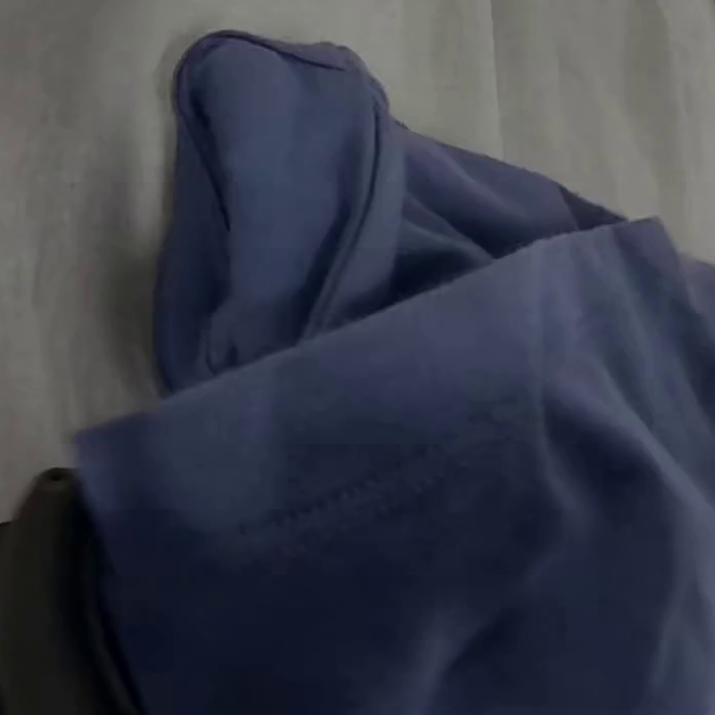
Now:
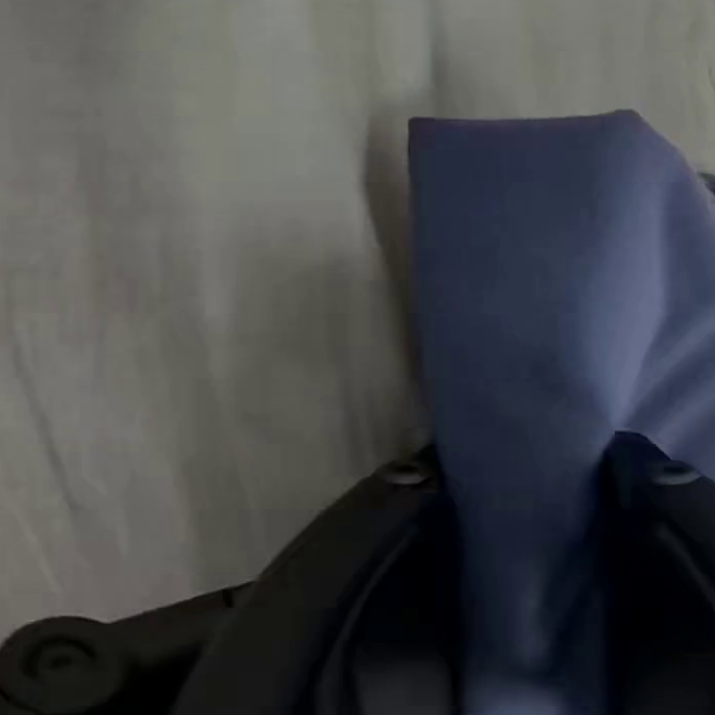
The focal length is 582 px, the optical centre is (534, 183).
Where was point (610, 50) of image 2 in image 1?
out of view
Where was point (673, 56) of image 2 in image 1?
out of view
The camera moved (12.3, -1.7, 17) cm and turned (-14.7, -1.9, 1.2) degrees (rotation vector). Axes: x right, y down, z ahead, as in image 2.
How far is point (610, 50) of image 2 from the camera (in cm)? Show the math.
Match in image 1: out of view, so can't triangulate
Depth by eye ~ 17.1 cm
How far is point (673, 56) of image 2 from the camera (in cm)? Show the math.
Match in image 1: out of view, so can't triangulate
Depth by eye ~ 20.8 cm
